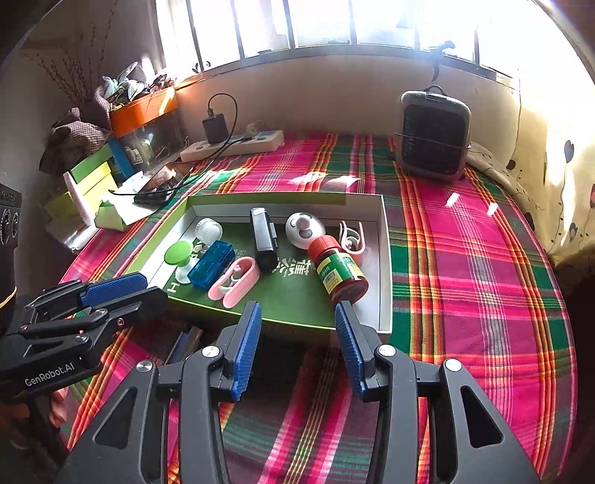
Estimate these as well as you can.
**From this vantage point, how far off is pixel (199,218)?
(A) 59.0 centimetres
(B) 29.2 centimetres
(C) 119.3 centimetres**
B

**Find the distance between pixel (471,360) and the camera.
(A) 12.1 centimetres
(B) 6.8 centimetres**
A

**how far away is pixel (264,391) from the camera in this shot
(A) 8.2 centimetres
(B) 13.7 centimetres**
B

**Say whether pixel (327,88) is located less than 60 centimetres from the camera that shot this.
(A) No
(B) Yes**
B

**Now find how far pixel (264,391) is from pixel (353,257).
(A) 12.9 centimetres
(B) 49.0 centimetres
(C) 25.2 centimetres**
A

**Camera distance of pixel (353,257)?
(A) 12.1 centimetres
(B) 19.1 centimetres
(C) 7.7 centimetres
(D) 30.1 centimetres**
B

